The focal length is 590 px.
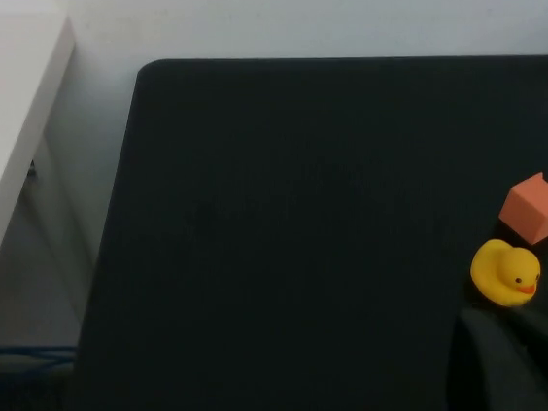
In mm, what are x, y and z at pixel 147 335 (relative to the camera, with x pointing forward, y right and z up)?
(438, -93, -96)

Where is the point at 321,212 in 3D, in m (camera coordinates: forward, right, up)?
(0.529, 0.042, -0.006)

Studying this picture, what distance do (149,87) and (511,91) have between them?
404 millimetres

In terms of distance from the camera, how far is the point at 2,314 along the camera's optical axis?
3.526ft

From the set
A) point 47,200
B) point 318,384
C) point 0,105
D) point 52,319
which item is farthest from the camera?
point 52,319

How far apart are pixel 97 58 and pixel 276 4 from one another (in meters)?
0.218

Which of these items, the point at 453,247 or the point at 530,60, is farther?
the point at 530,60

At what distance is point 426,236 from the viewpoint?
0.511 m

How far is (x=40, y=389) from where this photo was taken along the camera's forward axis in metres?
1.338

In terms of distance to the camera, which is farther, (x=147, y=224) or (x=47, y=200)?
(x=47, y=200)

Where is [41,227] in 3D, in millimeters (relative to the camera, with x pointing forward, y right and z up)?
(845, -331, -32)

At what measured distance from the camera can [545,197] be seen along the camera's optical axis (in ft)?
1.620

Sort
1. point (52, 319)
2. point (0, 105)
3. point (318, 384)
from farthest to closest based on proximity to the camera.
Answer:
point (52, 319)
point (0, 105)
point (318, 384)

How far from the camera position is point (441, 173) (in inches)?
22.35

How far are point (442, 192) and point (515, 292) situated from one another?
12.6 cm

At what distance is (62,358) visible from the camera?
4.212 ft

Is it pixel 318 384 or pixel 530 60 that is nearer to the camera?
pixel 318 384

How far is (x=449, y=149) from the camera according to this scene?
23.36 inches

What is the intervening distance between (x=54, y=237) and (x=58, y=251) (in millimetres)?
35

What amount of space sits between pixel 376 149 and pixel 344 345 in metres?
0.229

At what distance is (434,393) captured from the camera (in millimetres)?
410

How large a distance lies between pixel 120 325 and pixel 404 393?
21.1 cm

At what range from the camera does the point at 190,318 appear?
44.9cm
